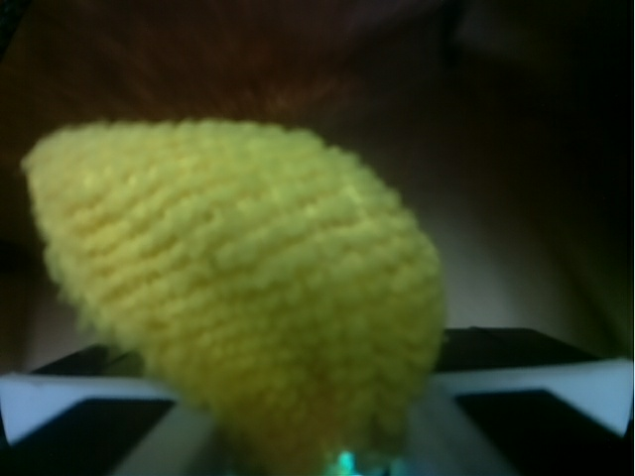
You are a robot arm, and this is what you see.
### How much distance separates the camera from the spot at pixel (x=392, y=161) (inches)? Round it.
Approx. 4 in.

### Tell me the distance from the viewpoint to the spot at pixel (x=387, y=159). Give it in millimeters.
Approx. 96 mm.

